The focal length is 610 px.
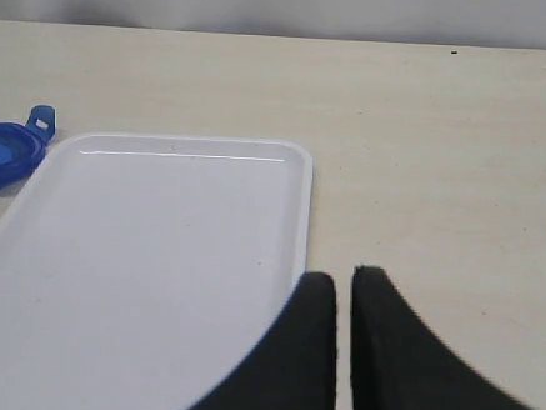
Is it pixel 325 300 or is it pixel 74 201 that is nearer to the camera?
pixel 325 300

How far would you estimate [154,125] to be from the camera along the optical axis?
1.847ft

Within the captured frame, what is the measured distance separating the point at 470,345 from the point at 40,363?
9.68 inches

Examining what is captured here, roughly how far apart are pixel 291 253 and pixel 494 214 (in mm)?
163

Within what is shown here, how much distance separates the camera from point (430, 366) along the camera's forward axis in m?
0.079

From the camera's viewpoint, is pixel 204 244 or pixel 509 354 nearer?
pixel 509 354

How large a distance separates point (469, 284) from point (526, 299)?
3.7cm

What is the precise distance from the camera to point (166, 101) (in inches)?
23.59

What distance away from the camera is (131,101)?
59.9cm

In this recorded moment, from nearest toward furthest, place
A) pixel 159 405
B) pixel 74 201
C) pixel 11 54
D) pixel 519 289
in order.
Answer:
pixel 159 405, pixel 519 289, pixel 74 201, pixel 11 54

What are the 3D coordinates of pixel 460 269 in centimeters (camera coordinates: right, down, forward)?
(12.8, 4.4, 41.6)

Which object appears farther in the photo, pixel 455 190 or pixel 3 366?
pixel 455 190

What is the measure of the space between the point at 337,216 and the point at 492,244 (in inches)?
4.48

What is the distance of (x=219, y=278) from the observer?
0.410 m

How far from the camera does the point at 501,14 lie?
67.8 centimetres

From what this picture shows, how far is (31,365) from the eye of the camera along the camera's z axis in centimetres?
35.8

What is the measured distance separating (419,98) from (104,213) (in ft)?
1.077

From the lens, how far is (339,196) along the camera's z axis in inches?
18.87

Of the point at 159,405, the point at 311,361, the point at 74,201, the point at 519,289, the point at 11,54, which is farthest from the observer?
the point at 11,54

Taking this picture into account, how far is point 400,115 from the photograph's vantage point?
1.911 feet

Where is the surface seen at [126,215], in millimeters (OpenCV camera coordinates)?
(-106, 7, 460)

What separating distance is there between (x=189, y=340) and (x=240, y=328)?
0.031 meters

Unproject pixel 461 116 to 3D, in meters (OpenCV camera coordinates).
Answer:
(0.182, -0.085, 0.581)
